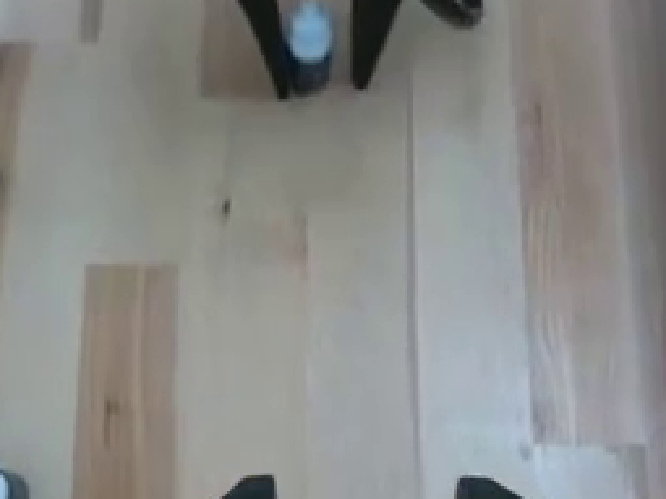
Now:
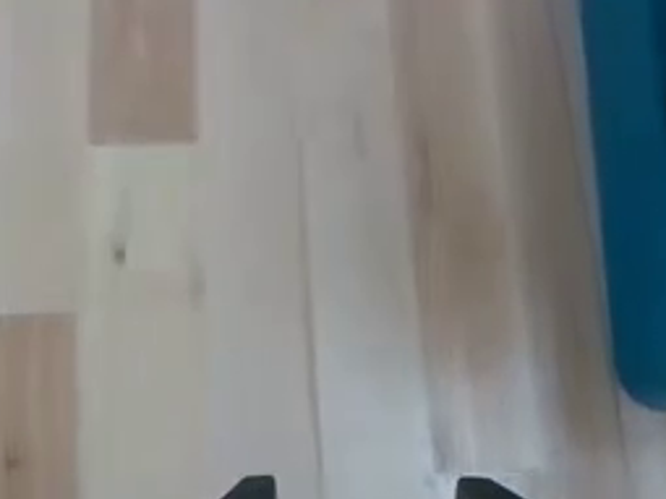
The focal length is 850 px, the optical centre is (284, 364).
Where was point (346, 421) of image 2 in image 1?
[444, 387]
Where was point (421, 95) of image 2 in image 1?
[537, 59]
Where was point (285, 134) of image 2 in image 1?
[396, 94]
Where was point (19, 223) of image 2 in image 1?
[127, 173]
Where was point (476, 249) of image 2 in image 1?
[586, 219]
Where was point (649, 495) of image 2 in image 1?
out of view
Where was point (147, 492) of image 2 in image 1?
[243, 445]
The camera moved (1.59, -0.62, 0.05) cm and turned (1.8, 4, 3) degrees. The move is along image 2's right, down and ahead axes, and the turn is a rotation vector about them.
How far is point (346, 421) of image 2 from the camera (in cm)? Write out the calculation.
Same point in image 1: (444, 387)
Lens distortion: small
With the camera's turn undone = (444, 387) rotated by (-1.8, -4, -3) degrees = (385, 407)
Disparity in x = 385 - 346 = 39 px
Pixels from centre = 385 - 284 = 101 px
Depth = (focal length * move right - pixels from centre * move ahead) / disparity = (850 * 1.59 - 101 * 0.05) / 39 = (1351.5 - 5.05) / 39 = 1346.45 / 39 = 34.5 cm
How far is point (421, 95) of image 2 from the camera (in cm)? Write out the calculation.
Same point in image 1: (537, 59)
Lens distortion: small
With the camera's turn undone = (537, 59) rotated by (-1.8, -4, -3) degrees = (456, 83)
Disparity in x = 456 - 421 = 35 px
Pixels from centre = 456 - 284 = 172 px
Depth = (focal length * move right - pixels from centre * move ahead) / disparity = (850 * 1.59 - 172 * 0.05) / 35 = (1351.5 - 8.6) / 35 = 1342.9 / 35 = 38.4 cm
